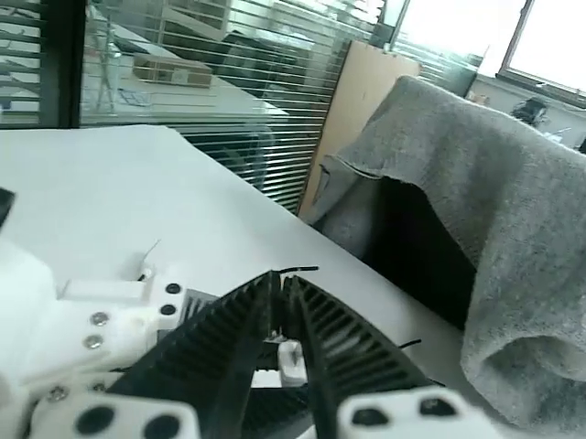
For the point at (505, 307) versus the point at (352, 297), the deeper object is the point at (352, 297).
The distance separating the point at (352, 297) and the point at (199, 188) is roughly 279 millimetres.
The front-to-back separation from the point at (208, 356) back to the point at (199, 188) is 525 millimetres.
The point at (231, 249) is at a depth of 510 millimetres.
